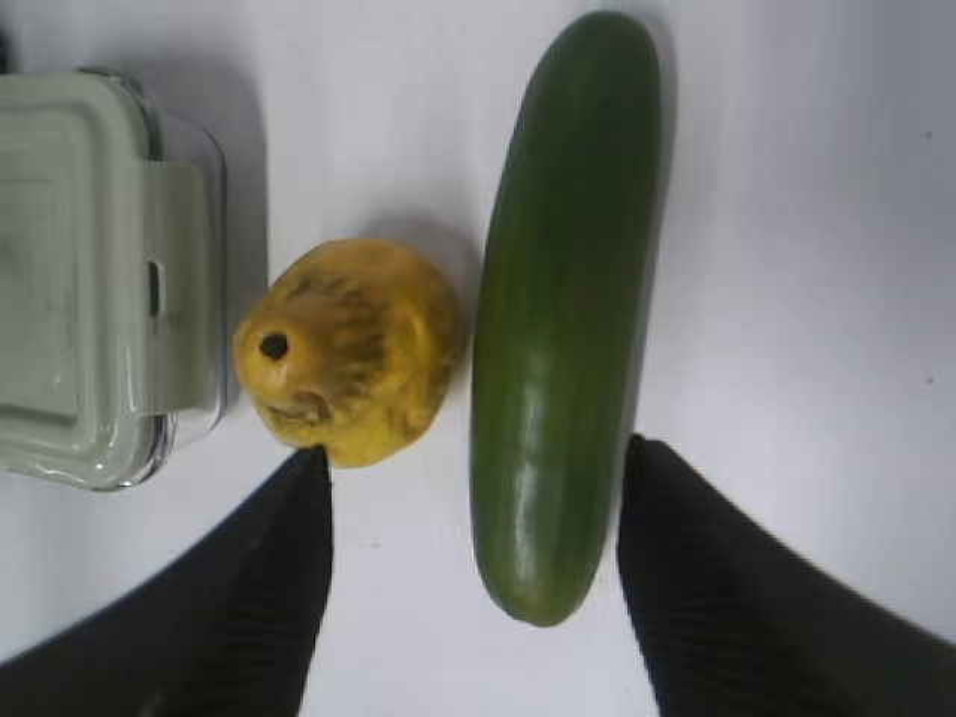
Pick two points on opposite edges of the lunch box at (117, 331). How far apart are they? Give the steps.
Physical span ≈ 13.7 cm
Edges: (117, 75), (117, 489)
Apparent span = 489 - 75 = 414 px
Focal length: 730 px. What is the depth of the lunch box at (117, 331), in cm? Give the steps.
Depth = focal length × physical span / apparent span = 730 × 13.7 / 414 = 24.2 cm
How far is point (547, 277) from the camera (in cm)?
19.8
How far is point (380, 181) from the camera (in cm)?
25.9
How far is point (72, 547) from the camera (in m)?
0.350
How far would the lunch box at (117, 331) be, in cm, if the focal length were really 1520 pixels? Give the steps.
Depth = focal length × physical span / apparent span = 1520 × 13.7 / 414 = 50.3 cm
